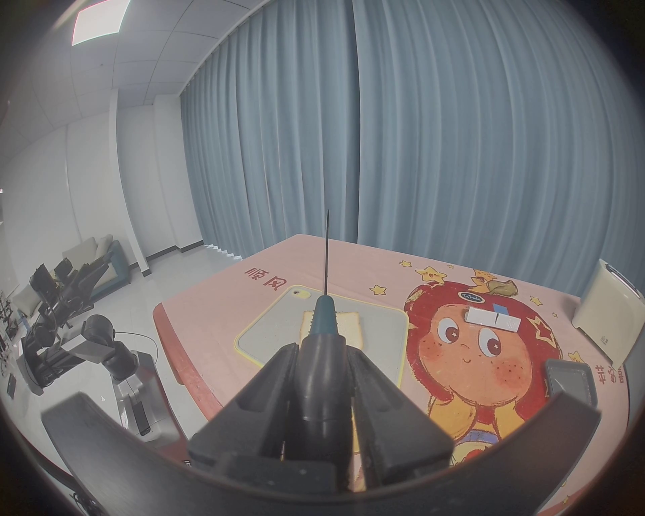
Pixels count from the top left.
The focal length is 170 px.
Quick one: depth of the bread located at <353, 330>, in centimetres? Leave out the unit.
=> 26.2
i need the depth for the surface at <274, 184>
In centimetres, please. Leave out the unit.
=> 137.1
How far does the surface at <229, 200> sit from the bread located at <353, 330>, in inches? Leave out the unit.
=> 81.1
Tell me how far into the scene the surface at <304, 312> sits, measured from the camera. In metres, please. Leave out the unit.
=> 0.306
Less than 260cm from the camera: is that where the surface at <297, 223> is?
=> Yes
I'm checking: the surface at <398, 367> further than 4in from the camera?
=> Yes
